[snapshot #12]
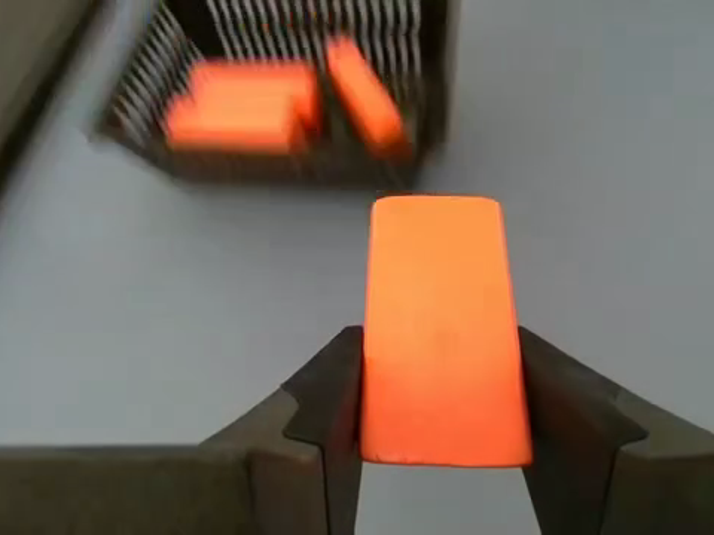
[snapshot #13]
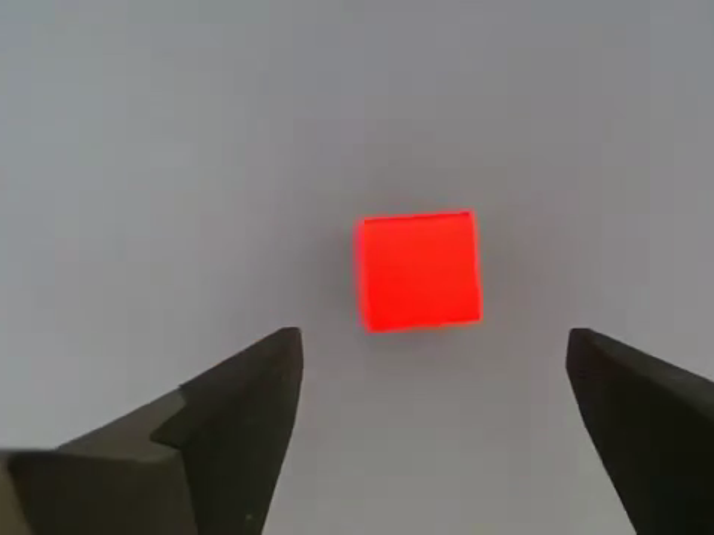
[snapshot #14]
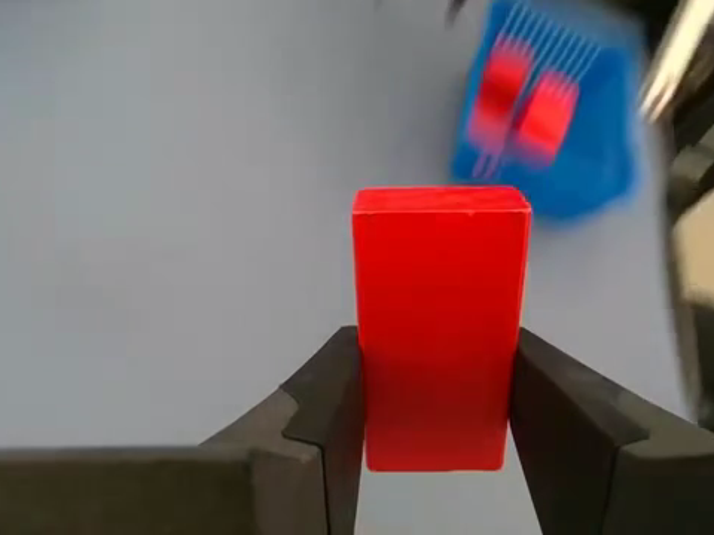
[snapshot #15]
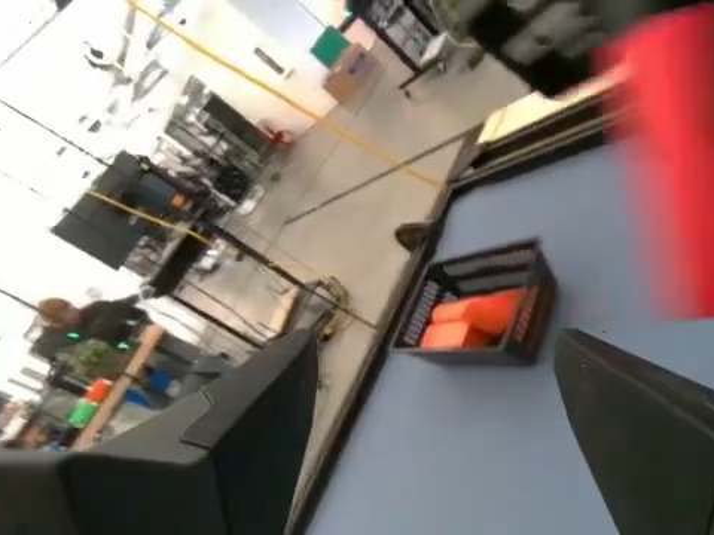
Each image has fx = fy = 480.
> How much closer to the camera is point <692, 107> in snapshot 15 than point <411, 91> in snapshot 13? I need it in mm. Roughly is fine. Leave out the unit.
65
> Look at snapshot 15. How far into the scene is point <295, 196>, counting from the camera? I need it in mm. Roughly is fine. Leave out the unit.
5166
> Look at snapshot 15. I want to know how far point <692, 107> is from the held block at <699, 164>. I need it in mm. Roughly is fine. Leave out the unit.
12
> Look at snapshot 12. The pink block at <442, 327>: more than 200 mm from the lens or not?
No.
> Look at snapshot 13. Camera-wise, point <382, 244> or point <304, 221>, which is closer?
point <382, 244>
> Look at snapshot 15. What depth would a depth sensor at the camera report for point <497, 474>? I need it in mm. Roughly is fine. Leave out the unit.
361
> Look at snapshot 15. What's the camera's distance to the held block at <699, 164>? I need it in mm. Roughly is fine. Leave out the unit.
97
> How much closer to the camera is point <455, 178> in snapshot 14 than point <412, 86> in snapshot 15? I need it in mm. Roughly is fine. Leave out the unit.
4572
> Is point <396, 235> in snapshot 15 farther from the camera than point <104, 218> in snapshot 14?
Yes.
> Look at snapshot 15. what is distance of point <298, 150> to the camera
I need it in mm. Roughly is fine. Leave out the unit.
5225
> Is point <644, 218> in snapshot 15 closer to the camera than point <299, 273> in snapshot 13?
No.
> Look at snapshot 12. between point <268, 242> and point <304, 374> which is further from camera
point <268, 242>
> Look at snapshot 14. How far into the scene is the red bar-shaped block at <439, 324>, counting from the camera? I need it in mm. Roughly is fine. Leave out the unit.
89
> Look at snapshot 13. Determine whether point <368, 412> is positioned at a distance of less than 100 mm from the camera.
No.
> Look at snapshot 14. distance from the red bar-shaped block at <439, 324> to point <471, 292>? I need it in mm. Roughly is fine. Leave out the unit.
9
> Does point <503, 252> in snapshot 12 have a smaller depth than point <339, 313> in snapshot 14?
Yes.
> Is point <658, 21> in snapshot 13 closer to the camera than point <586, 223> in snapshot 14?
Yes.
